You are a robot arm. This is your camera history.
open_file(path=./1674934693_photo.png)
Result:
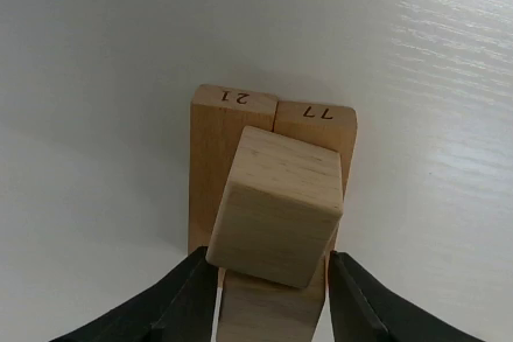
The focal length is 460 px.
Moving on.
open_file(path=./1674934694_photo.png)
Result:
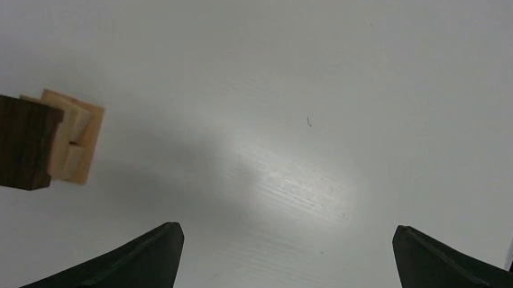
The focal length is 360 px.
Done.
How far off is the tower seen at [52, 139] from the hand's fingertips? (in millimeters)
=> About 202 millimeters.
